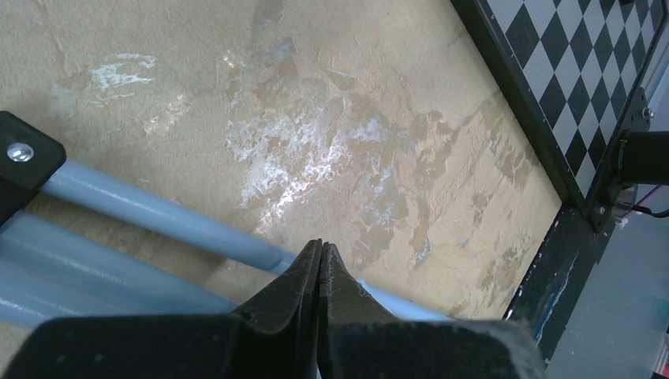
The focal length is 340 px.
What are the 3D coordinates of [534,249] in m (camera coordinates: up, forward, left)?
(-0.058, 0.348, -0.201)

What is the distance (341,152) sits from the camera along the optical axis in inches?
8.02

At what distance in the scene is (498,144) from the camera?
29.2 centimetres

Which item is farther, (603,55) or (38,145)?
(603,55)

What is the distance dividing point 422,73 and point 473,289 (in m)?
0.187

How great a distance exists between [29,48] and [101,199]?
63mm

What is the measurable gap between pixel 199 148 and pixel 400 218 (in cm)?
13.8

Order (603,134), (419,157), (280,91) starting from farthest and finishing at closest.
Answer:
1. (603,134)
2. (419,157)
3. (280,91)

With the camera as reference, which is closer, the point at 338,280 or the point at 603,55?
the point at 338,280

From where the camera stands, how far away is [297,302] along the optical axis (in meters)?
0.081

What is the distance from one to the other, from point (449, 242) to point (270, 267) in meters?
0.160

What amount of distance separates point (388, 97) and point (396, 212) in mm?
77

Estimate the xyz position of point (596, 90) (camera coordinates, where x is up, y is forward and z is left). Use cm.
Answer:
(10.4, 34.3, -26.3)

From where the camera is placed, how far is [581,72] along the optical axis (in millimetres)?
319

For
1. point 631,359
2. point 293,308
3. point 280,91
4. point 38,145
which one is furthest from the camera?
point 631,359

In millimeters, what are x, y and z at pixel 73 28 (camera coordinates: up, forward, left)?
(63, 130, 103)

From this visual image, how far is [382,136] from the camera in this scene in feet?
0.721

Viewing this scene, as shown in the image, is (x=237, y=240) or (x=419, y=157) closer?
(x=237, y=240)

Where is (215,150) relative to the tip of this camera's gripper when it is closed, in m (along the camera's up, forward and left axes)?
(0.045, 0.015, 0.052)

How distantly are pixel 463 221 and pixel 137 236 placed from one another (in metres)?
0.229

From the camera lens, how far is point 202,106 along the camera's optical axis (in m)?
0.158

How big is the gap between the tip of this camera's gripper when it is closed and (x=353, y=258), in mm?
73

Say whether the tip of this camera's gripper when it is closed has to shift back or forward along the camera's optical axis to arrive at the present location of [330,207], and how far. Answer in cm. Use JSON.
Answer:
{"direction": "forward", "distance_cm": 5.5}

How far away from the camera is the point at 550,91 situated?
29.2 centimetres

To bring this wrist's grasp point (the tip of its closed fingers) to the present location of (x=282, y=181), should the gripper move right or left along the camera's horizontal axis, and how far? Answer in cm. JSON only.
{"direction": "left", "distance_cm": 2.3}

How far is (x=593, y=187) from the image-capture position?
36.4cm

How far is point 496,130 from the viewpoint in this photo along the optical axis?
0.288 m
